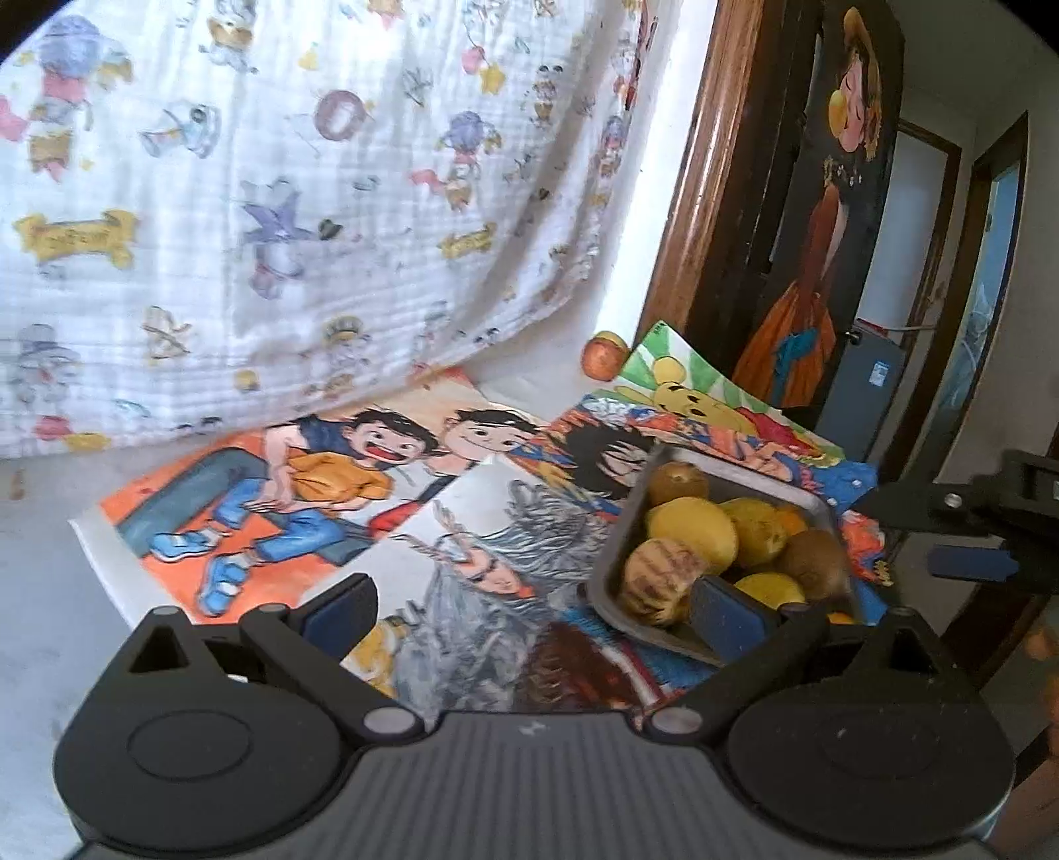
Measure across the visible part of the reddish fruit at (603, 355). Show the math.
True size ≈ 6.2 cm
Edge pixels: (585, 346), (622, 366)
Size in the image = √((622 - 585)² + (366 - 346)²) = 42 px
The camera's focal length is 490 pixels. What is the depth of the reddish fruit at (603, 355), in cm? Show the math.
Depth = focal length · true size / size in the image = 490 · 6.2 / 42 = 72.3 cm
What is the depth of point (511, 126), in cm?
36.0
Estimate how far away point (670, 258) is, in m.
0.718
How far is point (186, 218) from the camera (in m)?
0.192
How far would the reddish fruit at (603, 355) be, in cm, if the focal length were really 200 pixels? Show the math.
Depth = focal length · true size / size in the image = 200 · 6.2 / 42 = 29.5 cm
